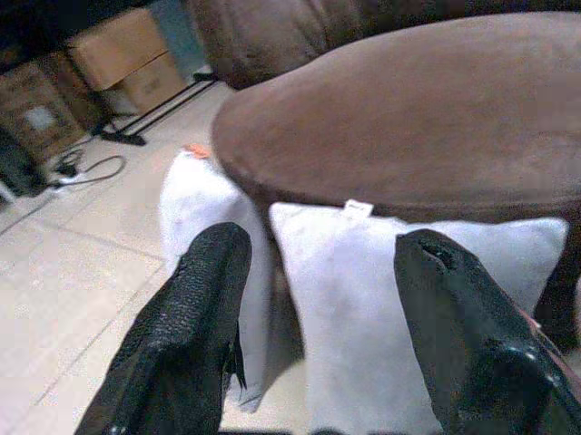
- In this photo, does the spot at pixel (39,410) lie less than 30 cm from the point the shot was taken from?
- nope
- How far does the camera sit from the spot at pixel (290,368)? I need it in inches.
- 27.0 in
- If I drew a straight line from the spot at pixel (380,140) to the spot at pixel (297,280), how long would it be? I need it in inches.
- 7.4 in
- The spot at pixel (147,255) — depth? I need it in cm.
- 106.8 cm
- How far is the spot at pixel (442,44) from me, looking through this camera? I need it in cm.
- 55.6 cm
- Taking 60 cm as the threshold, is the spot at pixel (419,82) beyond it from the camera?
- nope
